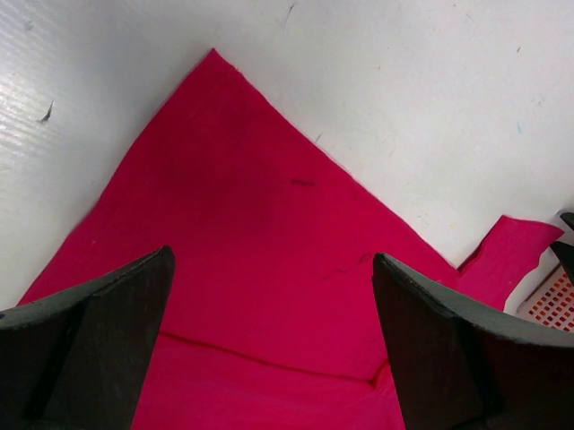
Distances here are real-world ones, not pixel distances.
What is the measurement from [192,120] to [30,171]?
0.092 metres

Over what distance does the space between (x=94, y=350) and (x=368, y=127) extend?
240 millimetres

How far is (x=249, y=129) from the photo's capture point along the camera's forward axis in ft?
0.754

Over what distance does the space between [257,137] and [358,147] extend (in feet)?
0.289

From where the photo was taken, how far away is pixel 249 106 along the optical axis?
0.727 ft

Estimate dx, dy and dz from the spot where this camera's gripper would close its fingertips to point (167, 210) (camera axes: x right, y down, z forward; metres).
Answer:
(-0.073, -0.022, 0.083)

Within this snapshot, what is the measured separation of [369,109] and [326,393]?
0.365m

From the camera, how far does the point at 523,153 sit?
1.273 ft

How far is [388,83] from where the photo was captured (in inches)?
10.30

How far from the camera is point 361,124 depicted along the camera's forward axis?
0.270m

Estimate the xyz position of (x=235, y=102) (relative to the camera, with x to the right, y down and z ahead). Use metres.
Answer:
(-0.031, -0.071, 0.217)

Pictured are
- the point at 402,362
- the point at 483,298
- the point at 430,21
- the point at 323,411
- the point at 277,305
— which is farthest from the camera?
the point at 483,298

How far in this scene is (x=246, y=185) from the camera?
9.83 inches

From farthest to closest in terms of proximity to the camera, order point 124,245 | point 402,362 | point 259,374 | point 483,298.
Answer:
point 483,298 → point 259,374 → point 124,245 → point 402,362

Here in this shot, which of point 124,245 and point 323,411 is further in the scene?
point 323,411

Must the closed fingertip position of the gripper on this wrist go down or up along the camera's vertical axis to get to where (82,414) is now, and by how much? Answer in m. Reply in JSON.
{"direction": "down", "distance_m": 0.031}

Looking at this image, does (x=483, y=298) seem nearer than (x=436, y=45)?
No

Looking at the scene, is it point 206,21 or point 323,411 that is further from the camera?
point 323,411

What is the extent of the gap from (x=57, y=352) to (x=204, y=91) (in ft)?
0.544

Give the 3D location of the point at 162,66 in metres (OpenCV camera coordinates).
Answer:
(-0.067, -0.082, 0.191)

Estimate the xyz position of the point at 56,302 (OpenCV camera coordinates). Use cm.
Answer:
(-5.8, 2.1, 8.8)

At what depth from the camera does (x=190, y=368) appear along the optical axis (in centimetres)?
31.8

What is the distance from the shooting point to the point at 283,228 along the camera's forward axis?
0.938 feet

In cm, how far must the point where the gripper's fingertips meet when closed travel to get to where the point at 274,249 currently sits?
14.3

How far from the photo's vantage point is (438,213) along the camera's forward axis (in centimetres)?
37.3

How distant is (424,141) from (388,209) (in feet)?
0.224

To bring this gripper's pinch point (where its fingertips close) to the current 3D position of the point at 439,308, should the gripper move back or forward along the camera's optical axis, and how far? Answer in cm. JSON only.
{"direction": "back", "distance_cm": 6.3}
